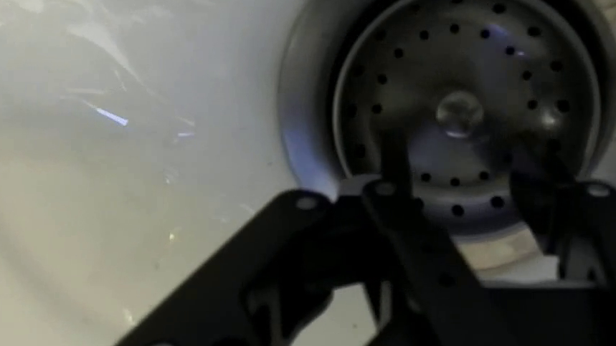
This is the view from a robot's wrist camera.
### Would a person carrying the lid over to the sink drain have to move it toward the right or the left side of the photo?
Left.

### Give the horizontal direction the small central knob has to move in to be centred in the image.
Left.

### To reach the small central knob in this image, which way should the lid go vertically?
Down.

